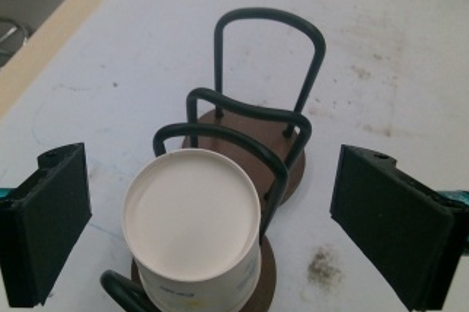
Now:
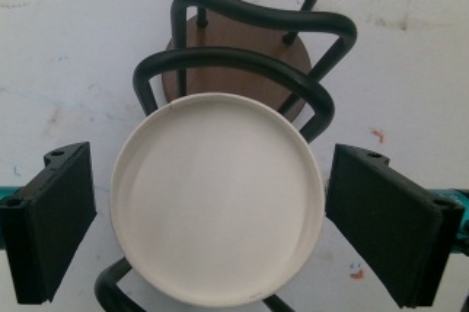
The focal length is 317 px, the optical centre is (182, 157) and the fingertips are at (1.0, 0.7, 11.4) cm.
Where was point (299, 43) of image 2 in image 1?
[296, 137]
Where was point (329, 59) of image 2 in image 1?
[296, 145]
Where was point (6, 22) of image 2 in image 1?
[71, 100]
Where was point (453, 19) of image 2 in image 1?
[431, 132]
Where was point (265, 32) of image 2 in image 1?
[268, 126]
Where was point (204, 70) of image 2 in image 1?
[218, 145]
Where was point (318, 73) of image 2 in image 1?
[292, 156]
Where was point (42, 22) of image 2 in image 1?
[97, 102]
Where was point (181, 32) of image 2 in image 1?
[193, 116]
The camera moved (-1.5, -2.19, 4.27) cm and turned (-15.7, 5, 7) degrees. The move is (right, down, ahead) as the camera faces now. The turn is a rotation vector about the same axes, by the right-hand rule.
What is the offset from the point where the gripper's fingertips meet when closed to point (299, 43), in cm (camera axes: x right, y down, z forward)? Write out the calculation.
Match in image 1: (296, 137)
Lens distortion: small
Without the rotation = (296, 137) rotated by (15.7, -5, -7) degrees = (263, 35)
Disparity in x = 263 − 299 = -36 px
Pixels from centre = 263 − 182 = 81 px
Depth = (focal length × move right − pixels from centre × move ahead) ÷ disparity = (317 × (-1.5) − 81 × 4.27) ÷ (-36) = (-475.5 − 345.87) ÷ (-36) = -821.37 ÷ (-36) = 22.8 cm
Right of the camera = (x − centre x) × depth ÷ focal length = (299 − 182) × 22.8 ÷ 317 = 8.4 cm
Down from the camera = (y − centre y) × depth ÷ focal length = (43 − 157) × 22.8 ÷ 317 = -8.2 cm
From the fingertips = (right, down, depth) − fingertips = (8.4, -8.2, 22.8) − (1.0, 0.7, 11.4) = (7.4, -8.9, 11.4) cm
Between the fingers? no
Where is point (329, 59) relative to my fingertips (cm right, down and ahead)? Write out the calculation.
Match in image 1: (296, 145)
Lens distortion: small
Without the rotation = (296, 145) rotated by (15.7, -5, -7) degrees = (263, 44)
Disparity in x = 263 − 329 = -66 px
Pixels from centre = 263 − 182 = 81 px
Depth = (focal length × move right − pixels from centre × move ahead) ÷ disparity = (317 × (-1.5) − 81 × 4.27) ÷ (-66) = (-475.5 − 345.87) ÷ (-66) = -821.37 ÷ (-66) = 12.4 cm
Right of the camera = (x − centre x) × depth ÷ focal length = (329 − 182) × 12.4 ÷ 317 = 5.8 cm
Down from the camera = (y − centre y) × depth ÷ focal length = (59 − 157) × 12.4 ÷ 317 = -3.8 cm
From the fingertips = (right, down, depth) − fingertips = (5.8, -3.8, 12.4) − (1.0, 0.7, 11.4) = (4.8, -4.5, 1.0) cm
Between the fingers? no
